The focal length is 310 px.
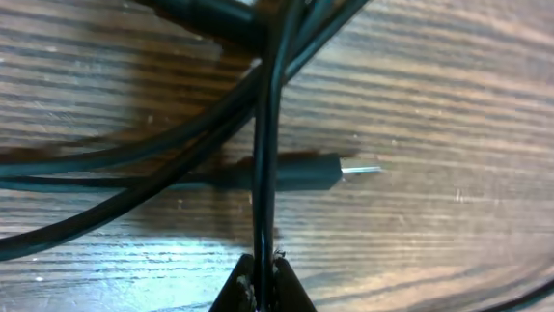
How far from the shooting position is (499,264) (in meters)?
0.140

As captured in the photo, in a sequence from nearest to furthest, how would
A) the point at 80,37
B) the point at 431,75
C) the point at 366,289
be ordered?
the point at 80,37 < the point at 431,75 < the point at 366,289

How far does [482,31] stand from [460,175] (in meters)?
0.050

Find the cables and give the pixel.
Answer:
(267, 132)

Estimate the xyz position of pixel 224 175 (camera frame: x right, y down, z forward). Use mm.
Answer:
(-16, 6, 96)

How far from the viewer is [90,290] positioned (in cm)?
9.9

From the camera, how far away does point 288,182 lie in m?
0.100

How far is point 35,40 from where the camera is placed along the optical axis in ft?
0.246

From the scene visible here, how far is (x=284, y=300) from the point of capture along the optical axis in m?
0.065

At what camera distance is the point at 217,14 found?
0.082m

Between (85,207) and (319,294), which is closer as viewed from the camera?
(85,207)

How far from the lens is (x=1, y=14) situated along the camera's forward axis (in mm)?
72

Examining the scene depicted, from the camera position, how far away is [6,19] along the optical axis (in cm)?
7.2

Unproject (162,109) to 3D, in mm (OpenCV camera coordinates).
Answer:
(-32, -13, 87)

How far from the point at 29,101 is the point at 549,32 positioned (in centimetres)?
16.1

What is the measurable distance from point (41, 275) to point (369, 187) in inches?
4.31

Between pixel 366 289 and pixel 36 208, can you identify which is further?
pixel 366 289

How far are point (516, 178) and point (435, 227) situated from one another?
3.8 centimetres

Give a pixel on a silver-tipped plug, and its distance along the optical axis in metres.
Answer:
(303, 171), 0.100 metres
